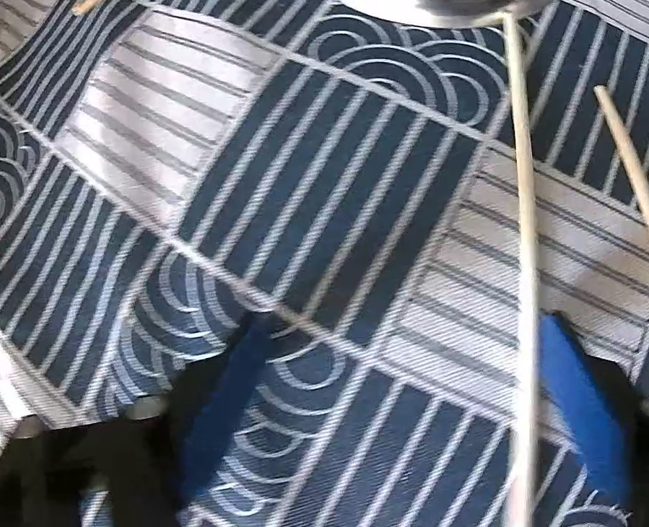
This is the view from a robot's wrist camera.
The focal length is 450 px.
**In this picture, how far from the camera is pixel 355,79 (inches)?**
5.5 in

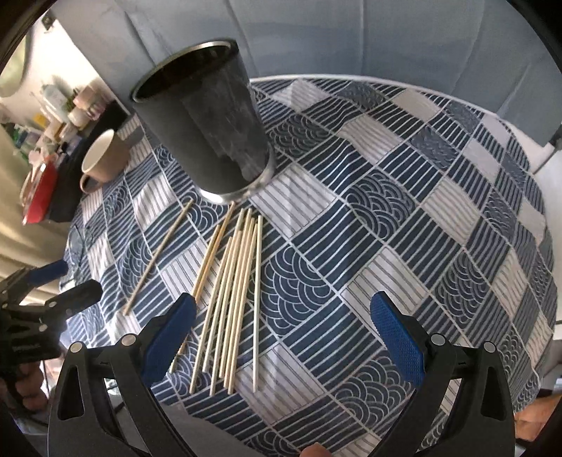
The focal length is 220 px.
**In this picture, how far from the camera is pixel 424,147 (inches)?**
9.7 in

